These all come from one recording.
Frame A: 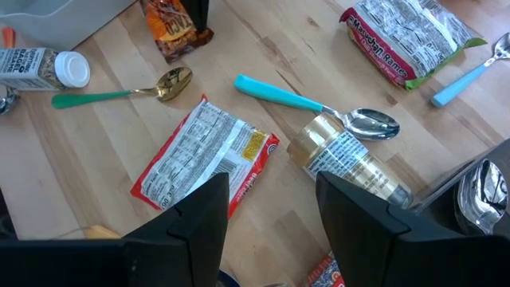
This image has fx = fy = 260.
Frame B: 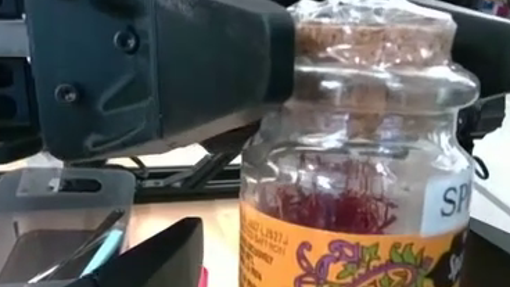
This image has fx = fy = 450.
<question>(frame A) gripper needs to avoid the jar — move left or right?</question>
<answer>Right</answer>
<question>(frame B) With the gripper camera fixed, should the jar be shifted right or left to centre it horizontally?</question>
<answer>Left</answer>
